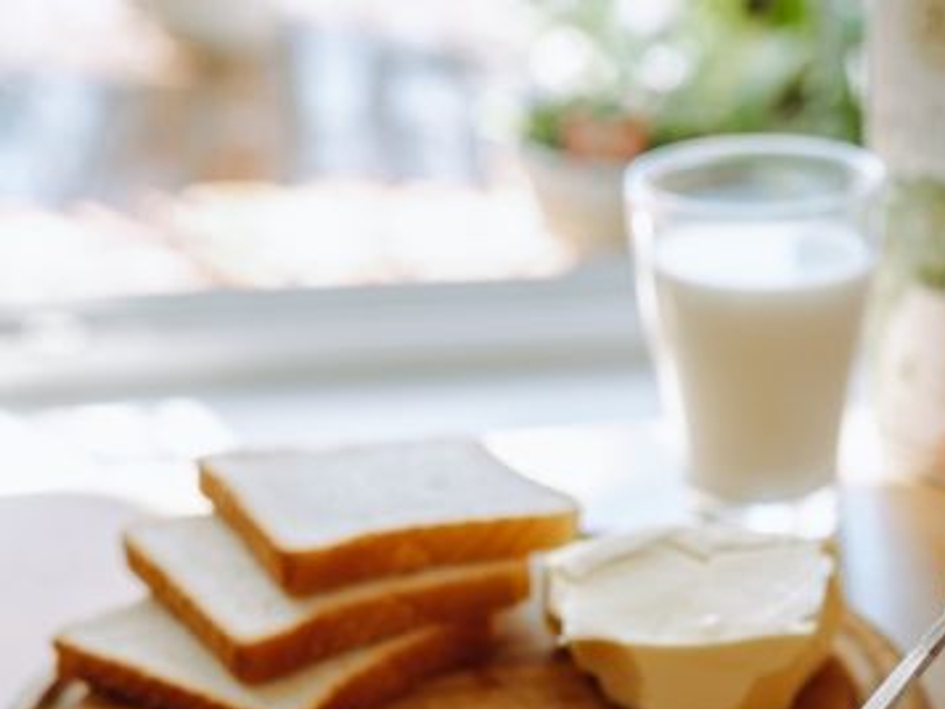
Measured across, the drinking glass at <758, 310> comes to 6.8 cm.
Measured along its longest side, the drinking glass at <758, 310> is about 12.0 cm.
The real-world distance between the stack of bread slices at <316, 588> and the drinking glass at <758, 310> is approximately 16.1 cm.
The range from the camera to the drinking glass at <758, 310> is 93.2 cm.
